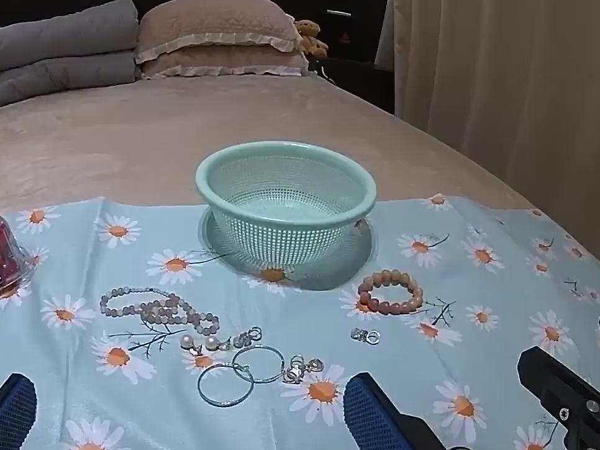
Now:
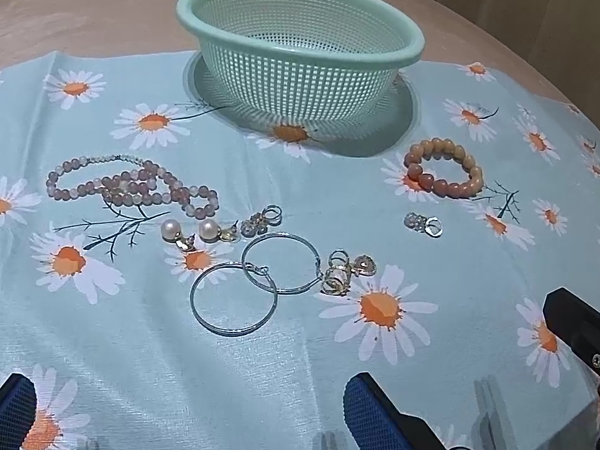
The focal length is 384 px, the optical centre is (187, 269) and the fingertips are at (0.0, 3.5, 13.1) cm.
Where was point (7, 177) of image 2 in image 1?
[70, 295]
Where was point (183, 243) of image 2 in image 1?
[194, 350]
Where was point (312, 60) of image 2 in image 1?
[285, 227]
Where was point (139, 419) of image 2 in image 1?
out of view
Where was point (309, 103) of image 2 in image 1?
[286, 253]
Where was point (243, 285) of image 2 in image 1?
[232, 377]
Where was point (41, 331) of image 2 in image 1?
[99, 398]
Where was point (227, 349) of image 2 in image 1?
[219, 414]
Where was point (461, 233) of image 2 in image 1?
[396, 339]
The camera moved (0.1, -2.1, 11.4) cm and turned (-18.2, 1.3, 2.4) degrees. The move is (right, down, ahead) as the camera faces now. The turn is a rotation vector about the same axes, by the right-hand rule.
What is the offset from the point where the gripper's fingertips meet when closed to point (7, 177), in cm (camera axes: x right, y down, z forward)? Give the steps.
In image 1: (70, 295)
Lens distortion: too large to triangulate
Estimated depth ≈ 25.2 cm
Right of the camera ≈ -13.2 cm
Down from the camera ≈ -6.7 cm
Offset = (right, down, depth) - fingertips = (-13.2, -6.7, 25.2) - (0.0, 3.5, 13.1) = (-13.2, -10.2, 12.1) cm
Is that point where the fingertips would close? no
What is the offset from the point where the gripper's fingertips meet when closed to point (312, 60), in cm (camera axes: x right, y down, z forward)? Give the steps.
In image 1: (285, 227)
Lens distortion: too large to triangulate
Estimated depth ≈ 20.1 cm
Right of the camera ≈ 7.6 cm
Down from the camera ≈ -12.8 cm
Offset = (right, down, depth) - fingertips = (7.6, -12.8, 20.1) - (0.0, 3.5, 13.1) = (7.6, -16.3, 7.0) cm
Is that point where the fingertips would close? no
